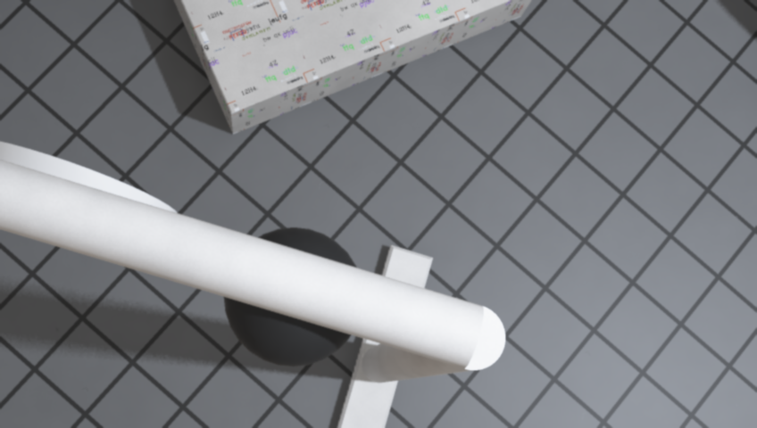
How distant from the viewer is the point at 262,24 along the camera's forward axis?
72.0 cm

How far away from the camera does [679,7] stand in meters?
0.82

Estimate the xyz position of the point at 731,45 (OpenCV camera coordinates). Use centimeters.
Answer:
(26.1, -12.5, 81.6)

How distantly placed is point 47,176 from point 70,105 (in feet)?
1.21

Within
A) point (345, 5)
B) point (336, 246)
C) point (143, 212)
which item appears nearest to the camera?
point (143, 212)

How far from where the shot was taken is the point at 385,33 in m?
0.73

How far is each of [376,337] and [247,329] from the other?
55 millimetres

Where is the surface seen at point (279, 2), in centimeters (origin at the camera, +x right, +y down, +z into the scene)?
(-6.5, -13.9, 72.4)

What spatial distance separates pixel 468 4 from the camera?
0.74 meters

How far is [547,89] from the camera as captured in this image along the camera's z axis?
0.80m

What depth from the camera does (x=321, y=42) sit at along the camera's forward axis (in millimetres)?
722

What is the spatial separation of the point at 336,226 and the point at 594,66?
223 mm

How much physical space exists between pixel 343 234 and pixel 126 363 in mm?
169

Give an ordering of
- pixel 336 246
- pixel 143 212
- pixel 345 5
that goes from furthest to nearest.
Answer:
1. pixel 345 5
2. pixel 336 246
3. pixel 143 212

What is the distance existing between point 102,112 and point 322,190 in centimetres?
16.0

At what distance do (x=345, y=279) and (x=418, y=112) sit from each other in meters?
0.39

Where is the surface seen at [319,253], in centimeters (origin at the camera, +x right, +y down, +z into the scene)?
(-2.3, 1.6, 43.3)

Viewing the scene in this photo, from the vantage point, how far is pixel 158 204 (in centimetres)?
46.8

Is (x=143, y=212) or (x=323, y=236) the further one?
(x=323, y=236)

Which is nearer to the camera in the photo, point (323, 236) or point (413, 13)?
point (323, 236)

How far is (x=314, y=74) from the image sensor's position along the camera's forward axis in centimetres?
71.8

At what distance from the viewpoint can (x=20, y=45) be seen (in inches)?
29.89
